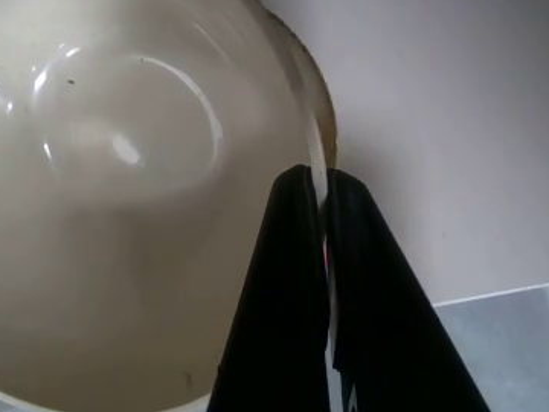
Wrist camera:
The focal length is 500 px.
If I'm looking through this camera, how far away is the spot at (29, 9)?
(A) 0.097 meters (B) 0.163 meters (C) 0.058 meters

B

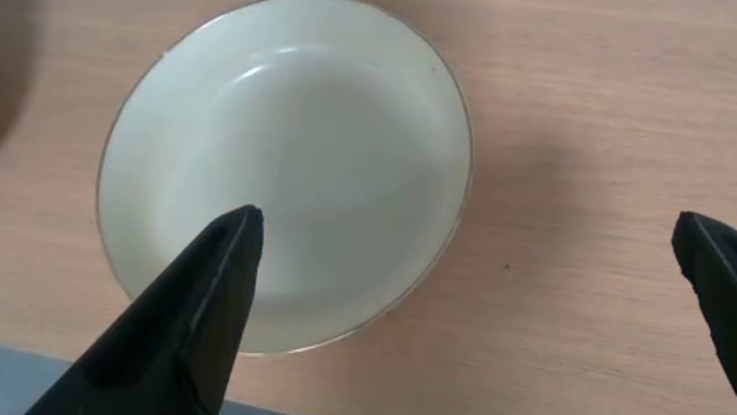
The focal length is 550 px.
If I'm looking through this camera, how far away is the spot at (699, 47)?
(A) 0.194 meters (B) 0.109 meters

A

